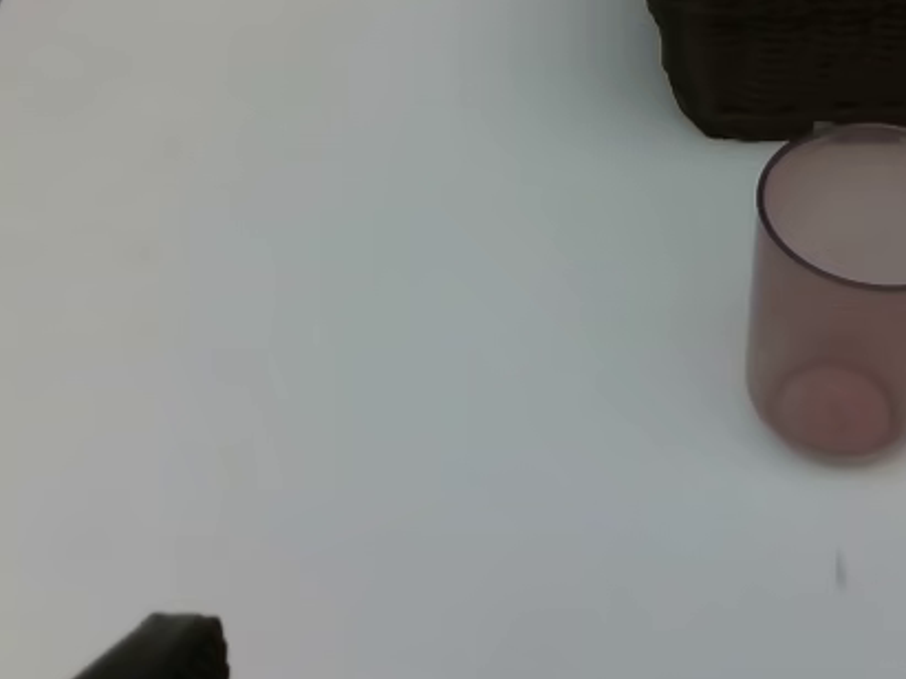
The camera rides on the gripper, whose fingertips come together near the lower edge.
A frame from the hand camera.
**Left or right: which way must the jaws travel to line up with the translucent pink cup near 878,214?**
right

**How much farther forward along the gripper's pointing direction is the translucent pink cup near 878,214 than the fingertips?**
28.4 cm

